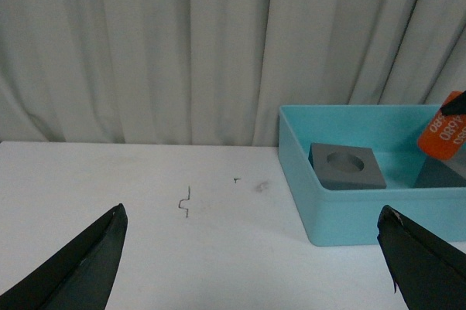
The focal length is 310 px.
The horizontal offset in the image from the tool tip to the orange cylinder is 27.1 centimeters right.
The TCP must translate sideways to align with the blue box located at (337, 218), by 13.8 centimeters right.
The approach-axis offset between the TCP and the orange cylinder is 25.4 centimeters.
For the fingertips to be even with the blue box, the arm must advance 20.3 centimeters.
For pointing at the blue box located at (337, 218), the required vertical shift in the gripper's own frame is down.
